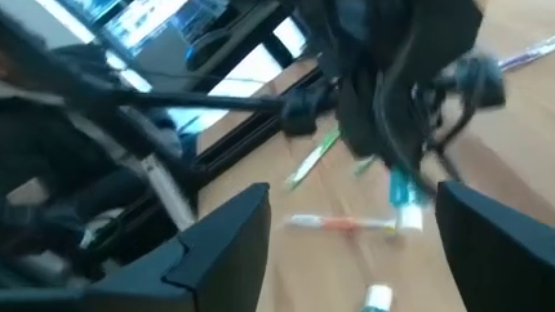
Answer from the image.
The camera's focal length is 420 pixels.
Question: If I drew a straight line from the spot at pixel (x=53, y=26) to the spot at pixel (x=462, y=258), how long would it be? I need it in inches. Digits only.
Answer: 152.4

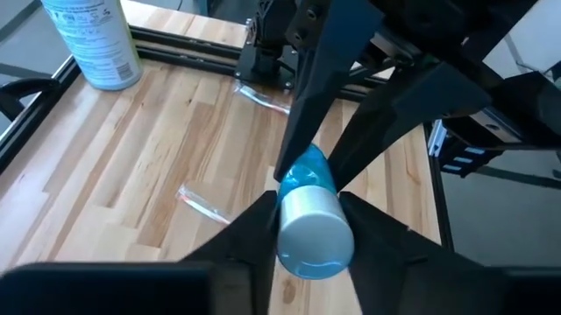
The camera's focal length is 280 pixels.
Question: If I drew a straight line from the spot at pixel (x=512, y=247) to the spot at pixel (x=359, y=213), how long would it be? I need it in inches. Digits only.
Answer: 72.5

